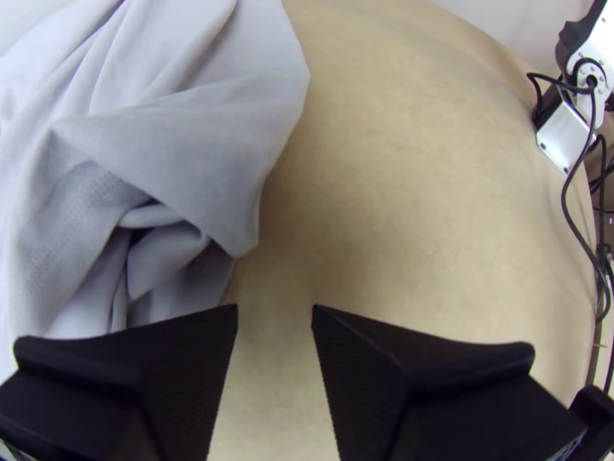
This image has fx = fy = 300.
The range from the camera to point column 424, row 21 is 31 cm.
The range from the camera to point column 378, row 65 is 22 cm.
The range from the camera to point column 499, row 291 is 14 cm.
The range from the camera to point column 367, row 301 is 13 cm.
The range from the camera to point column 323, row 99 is 19 cm.
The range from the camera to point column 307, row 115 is 18 cm.
